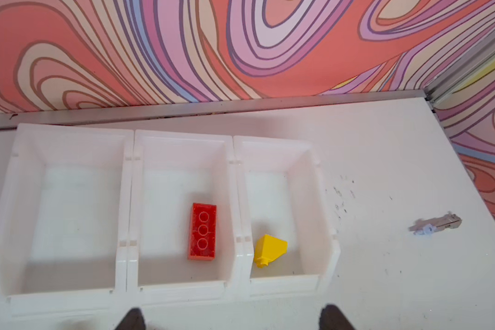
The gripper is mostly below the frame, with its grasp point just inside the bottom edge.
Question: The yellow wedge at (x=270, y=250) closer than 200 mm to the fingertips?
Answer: no

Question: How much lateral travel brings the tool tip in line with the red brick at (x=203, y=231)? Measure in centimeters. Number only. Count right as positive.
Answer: -3.0

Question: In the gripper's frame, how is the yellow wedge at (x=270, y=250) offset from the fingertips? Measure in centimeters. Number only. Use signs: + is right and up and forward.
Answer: [5.5, -19.2, 23.4]

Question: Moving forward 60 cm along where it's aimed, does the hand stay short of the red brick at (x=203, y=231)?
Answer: no

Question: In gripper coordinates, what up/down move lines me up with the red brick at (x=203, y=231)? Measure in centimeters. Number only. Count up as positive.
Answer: -17.5

